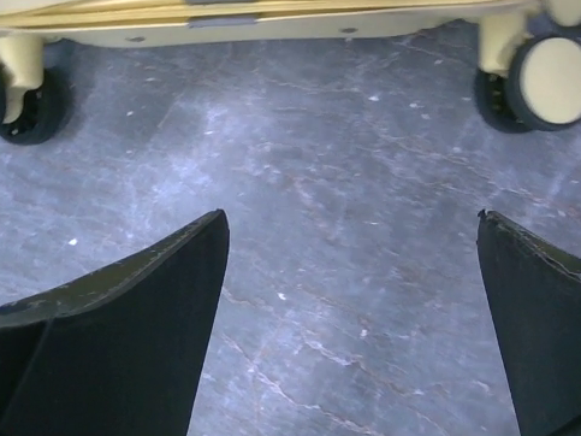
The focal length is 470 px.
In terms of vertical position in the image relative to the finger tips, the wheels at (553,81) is further up.
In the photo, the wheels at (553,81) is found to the right of the gripper.
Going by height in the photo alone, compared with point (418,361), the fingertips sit higher.
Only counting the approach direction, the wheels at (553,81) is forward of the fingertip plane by 4.4 inches.
